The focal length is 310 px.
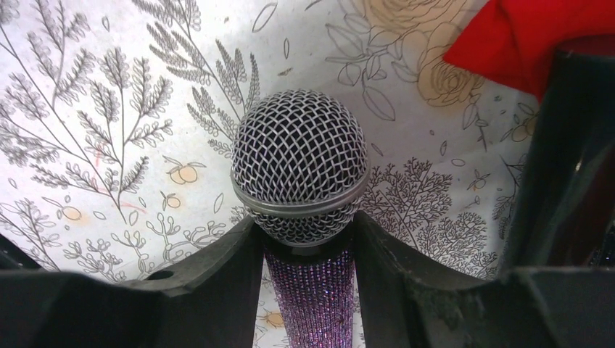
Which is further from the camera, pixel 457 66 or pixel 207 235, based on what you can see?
pixel 207 235

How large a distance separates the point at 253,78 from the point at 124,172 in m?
0.08

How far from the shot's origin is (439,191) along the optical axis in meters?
0.16

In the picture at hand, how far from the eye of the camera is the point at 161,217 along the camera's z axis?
167 millimetres

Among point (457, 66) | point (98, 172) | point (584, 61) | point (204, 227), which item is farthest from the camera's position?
point (204, 227)

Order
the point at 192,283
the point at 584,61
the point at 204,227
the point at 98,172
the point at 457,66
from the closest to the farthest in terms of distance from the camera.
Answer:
the point at 192,283
the point at 584,61
the point at 457,66
the point at 98,172
the point at 204,227

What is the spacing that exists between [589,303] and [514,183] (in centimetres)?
15.3

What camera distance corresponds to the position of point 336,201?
10.3 centimetres

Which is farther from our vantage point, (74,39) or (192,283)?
(74,39)

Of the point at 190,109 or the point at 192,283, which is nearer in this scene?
the point at 192,283

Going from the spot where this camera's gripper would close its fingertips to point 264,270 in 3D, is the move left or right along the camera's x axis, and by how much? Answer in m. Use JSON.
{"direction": "left", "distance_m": 0.027}

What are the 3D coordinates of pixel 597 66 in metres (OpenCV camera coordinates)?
(0.092, -0.036, 0.099)

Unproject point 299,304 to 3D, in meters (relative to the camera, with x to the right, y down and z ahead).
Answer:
(-0.005, 0.057, 0.140)

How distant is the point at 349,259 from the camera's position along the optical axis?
0.438ft

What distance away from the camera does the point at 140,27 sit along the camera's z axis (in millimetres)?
117

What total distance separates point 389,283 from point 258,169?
0.05 m

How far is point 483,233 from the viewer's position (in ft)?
0.60

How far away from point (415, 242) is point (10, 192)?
215 millimetres

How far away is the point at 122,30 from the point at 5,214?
124 millimetres

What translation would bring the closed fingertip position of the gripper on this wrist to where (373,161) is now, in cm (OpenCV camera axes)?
(3.2, -2.6, 0.3)

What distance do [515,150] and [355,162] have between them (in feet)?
0.32

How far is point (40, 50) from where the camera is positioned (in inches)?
4.70

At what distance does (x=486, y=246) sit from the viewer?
0.19 meters

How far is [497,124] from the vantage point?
144mm

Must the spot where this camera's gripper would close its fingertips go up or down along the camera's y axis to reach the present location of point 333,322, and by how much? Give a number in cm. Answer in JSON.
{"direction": "down", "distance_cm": 5.2}

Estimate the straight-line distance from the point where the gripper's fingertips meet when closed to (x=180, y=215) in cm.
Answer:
7.1

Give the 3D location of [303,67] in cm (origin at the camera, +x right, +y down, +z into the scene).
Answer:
(-0.3, -4.5, 12.7)
